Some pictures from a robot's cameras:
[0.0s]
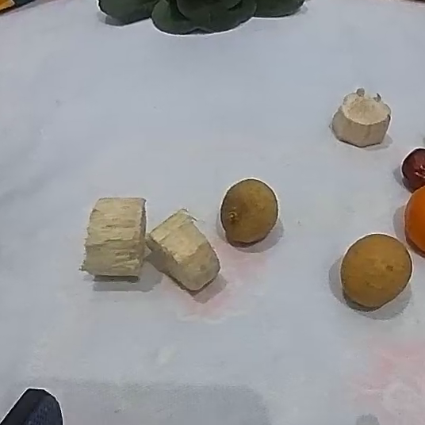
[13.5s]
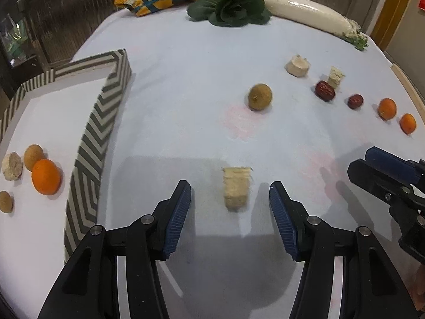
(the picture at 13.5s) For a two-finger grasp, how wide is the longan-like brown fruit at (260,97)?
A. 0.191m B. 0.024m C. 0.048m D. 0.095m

B

